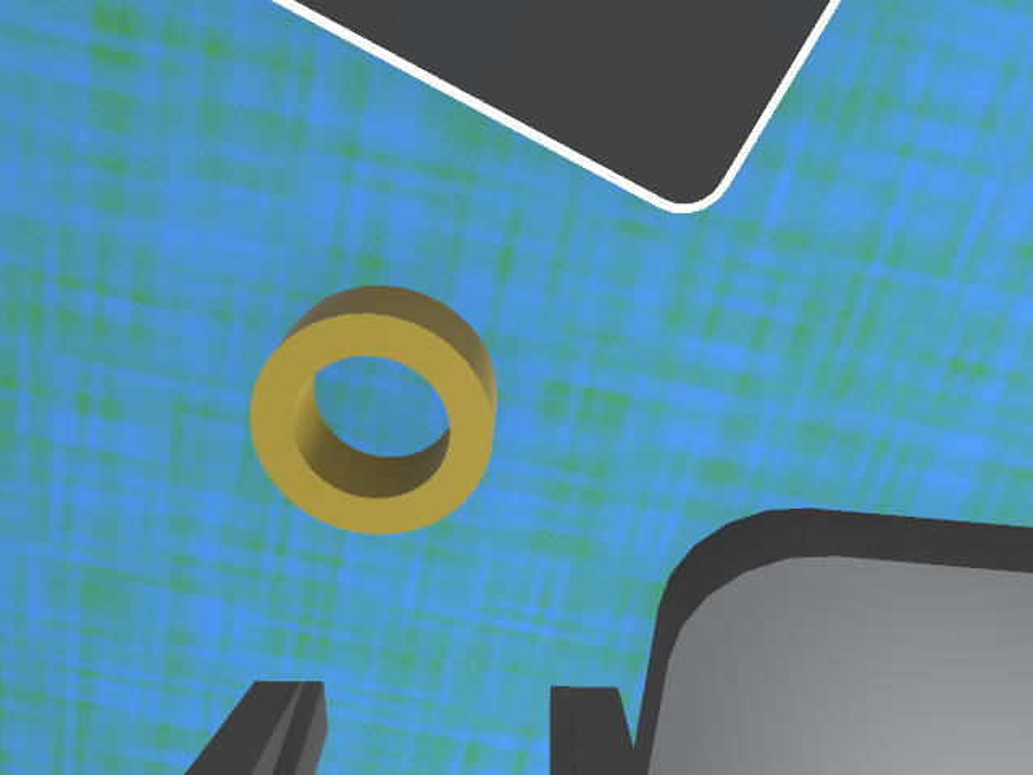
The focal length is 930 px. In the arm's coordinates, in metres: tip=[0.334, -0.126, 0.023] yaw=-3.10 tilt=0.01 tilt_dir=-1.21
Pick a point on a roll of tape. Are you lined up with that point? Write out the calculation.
Roll of tape: at (351, 472)
Going straight down, the gripper lands at: (491, 344)
Gap right in the image ≈ -0.030 m
Gap up in the image ≈ -0.026 m
Image right, in the arm's axes = (cos(yaw), sin(yaw)) = (cos(-3.10), sin(-3.10)) = (-0.999, -0.042)
Image up, in the arm's axes = (-sin(yaw), cos(yaw)) = (0.042, -0.999)
Move = gap right × image right + gap up × image up = -0.030 × (-0.999, -0.042) + (-0.026) × (0.042, -0.999) = (0.029, 0.027) m
Target = tip + move = (0.334, -0.126) + (0.029, 0.027) = (0.363, -0.099) m
Length of the move = √(0.029² + 0.027²) = 0.040 m
Lined up (within 0.02 m)? 0.040 ≥ 0.02, so no
